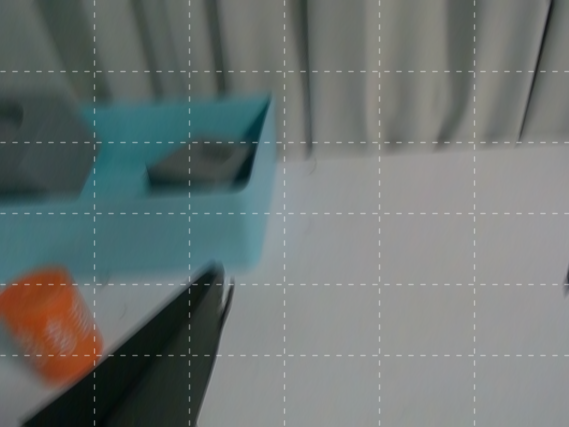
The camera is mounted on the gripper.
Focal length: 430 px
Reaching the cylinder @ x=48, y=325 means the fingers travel 22.3 cm to the left, 17.9 cm down and 13.5 cm forward.
